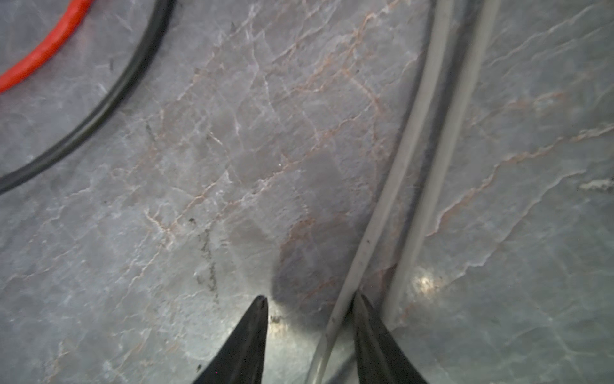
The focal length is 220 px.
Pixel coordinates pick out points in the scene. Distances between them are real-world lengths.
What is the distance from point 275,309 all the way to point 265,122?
8.3 centimetres

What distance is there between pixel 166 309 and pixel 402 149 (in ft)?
0.45

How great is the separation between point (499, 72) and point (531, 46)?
0.044 feet

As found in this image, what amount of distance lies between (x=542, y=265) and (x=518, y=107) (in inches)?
2.33

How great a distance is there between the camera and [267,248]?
10.2cm

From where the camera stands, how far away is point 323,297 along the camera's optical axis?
0.10m

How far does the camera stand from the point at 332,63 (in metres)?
0.09

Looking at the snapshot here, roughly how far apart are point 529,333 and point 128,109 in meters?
0.20

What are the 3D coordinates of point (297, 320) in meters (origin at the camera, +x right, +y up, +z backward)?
(-0.006, -0.060, -0.102)

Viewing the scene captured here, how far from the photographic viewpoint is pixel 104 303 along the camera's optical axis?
119 millimetres

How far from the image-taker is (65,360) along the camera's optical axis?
12.6cm

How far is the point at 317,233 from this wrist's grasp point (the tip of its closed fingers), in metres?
0.03

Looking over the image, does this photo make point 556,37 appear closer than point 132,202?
Yes

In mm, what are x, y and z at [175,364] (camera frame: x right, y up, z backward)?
(-71, -89, -114)

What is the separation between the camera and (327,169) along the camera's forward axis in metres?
0.10

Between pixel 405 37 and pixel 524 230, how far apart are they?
0.285ft

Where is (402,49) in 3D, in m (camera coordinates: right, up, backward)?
(0.038, 0.052, -0.088)

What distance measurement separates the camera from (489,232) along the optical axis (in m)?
0.09

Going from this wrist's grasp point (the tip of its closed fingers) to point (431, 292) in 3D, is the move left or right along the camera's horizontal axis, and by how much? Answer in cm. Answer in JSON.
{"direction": "right", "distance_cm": 5.3}

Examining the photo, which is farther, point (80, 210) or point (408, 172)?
point (80, 210)

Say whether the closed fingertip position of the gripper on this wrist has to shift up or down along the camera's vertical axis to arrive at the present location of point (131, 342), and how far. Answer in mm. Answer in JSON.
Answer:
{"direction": "down", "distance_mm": 30}

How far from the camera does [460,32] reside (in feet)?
0.28

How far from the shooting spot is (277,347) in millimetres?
104

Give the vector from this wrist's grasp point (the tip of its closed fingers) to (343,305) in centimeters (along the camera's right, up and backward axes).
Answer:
(1.6, -0.1, -0.3)
